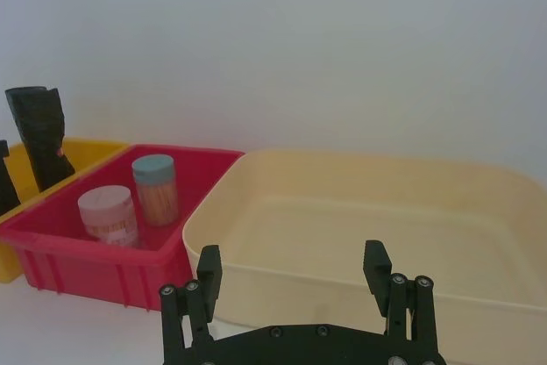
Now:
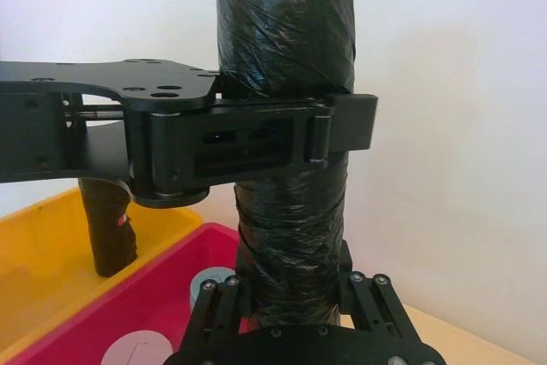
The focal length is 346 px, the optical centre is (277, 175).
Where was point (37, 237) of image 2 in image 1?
out of view
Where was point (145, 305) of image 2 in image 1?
hidden
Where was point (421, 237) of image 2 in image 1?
[294, 107]
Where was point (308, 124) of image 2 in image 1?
moved
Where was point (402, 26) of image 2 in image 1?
out of view
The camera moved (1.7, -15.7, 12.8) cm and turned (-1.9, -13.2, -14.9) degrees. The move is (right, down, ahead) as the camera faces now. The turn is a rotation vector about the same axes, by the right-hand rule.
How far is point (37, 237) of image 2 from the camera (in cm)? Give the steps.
Same point in image 1: out of view, so can't triangulate
Depth ≈ 41.8 cm
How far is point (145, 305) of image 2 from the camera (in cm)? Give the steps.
Same point in image 1: hidden, so can't triangulate
Depth ≈ 35.8 cm
